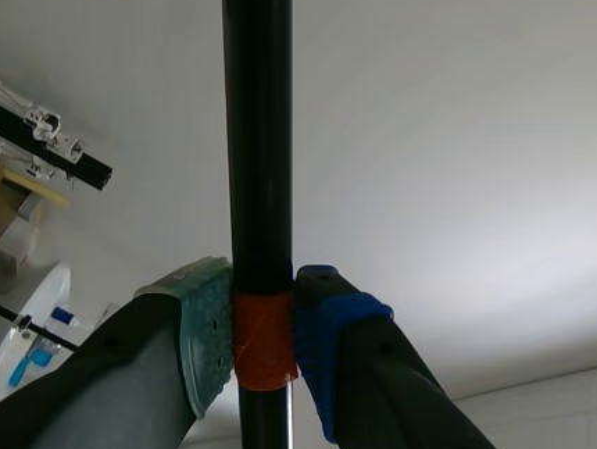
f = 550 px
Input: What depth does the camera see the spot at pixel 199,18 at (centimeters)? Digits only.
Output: 126.2
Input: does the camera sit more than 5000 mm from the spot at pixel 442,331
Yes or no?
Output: no
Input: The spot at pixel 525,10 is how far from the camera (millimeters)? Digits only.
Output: 992
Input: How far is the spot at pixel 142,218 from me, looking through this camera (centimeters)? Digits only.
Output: 210.6
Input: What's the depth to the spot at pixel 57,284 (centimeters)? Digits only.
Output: 202.0
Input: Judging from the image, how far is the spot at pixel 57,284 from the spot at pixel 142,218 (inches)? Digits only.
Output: 15.4
